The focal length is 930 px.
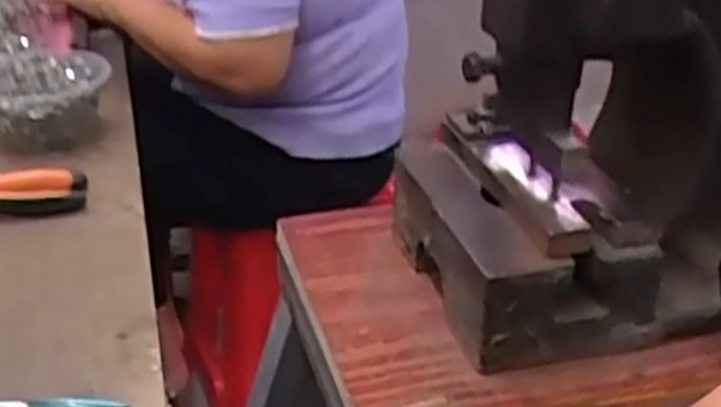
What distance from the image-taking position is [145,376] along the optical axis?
0.58 m

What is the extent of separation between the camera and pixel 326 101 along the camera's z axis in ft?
3.96

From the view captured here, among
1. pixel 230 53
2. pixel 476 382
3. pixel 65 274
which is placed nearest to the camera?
pixel 476 382

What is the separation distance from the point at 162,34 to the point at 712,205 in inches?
29.21

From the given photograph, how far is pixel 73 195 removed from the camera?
789 millimetres

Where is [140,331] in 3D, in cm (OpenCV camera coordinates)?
(-14.9, 8.7, 62.1)

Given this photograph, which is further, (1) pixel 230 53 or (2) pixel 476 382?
(1) pixel 230 53

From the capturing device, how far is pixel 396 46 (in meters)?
1.22

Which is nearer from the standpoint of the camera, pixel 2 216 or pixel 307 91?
pixel 2 216

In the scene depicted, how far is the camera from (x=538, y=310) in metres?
0.63

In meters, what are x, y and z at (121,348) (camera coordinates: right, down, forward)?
(-0.157, 0.096, 0.604)

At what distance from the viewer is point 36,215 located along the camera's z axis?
764 mm

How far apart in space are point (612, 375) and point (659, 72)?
0.20 metres

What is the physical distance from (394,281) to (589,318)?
0.535ft

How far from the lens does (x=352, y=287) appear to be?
28.94 inches

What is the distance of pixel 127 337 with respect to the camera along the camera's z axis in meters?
0.61

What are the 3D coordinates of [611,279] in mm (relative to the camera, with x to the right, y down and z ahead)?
(171, 52, 643)

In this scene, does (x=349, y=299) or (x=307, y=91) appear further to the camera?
(x=307, y=91)

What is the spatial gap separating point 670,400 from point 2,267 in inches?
19.01

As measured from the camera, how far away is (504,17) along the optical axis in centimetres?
63.8

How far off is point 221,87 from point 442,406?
0.69 m

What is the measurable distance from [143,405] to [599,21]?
14.33 inches

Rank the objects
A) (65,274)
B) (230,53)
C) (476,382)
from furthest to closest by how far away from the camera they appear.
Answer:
1. (230,53)
2. (65,274)
3. (476,382)
